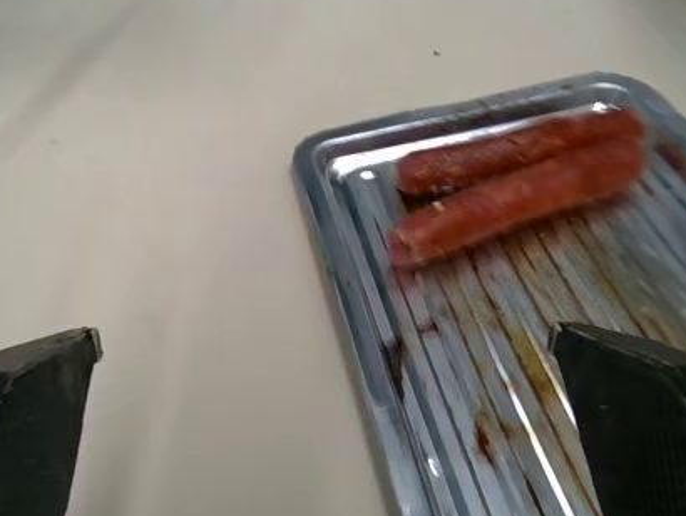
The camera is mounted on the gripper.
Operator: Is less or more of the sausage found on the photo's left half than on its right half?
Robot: less
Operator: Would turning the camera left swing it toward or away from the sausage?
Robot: away from
